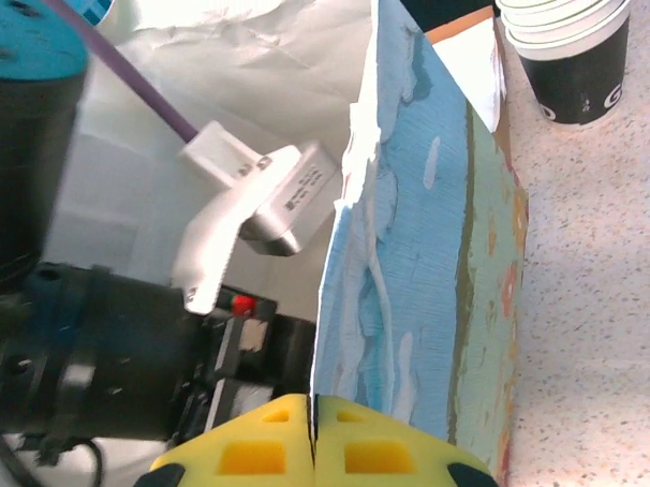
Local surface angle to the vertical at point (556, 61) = 6 deg
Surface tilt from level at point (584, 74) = 84 deg
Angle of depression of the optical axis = 42 deg
